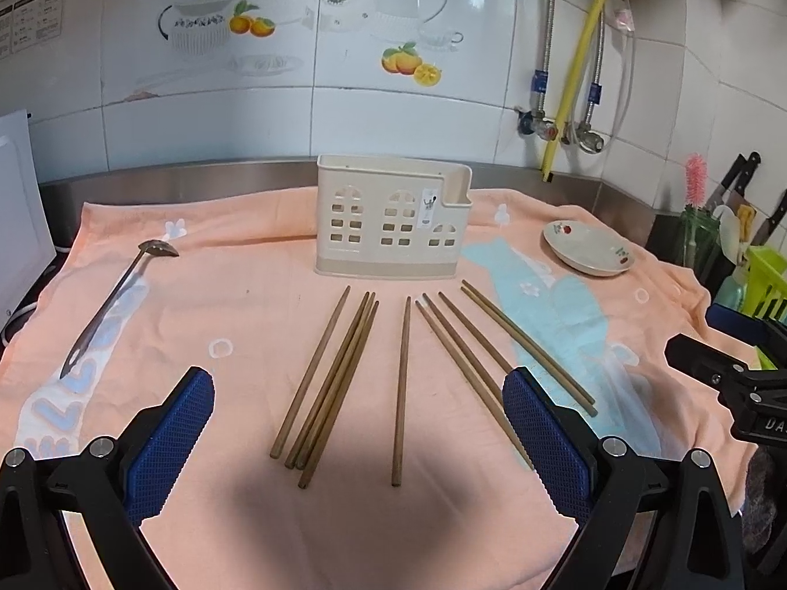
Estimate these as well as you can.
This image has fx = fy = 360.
**Question:** will need to grip the cream plastic utensil holder, how wide is it
(A) 18.7 cm
(B) 53.0 cm
(C) 11.1 cm
(D) 31.5 cm
**Answer:** A

**Question:** Checking: how far is the small dish at pixel column 589, row 249 from my camera right now?
(A) 57.5 cm
(B) 119.3 cm
**Answer:** A

**Question:** How far is the wooden chopstick at pixel column 337, row 312 from the cream plastic utensil holder at pixel column 392, row 218?
(A) 26.6 cm
(B) 12.8 cm
(C) 6.2 cm
(D) 3.0 cm
**Answer:** B

**Question:** At what distance from the camera does the wooden chopstick at pixel column 337, row 312 appear?
(A) 18.9 cm
(B) 39.5 cm
**Answer:** B

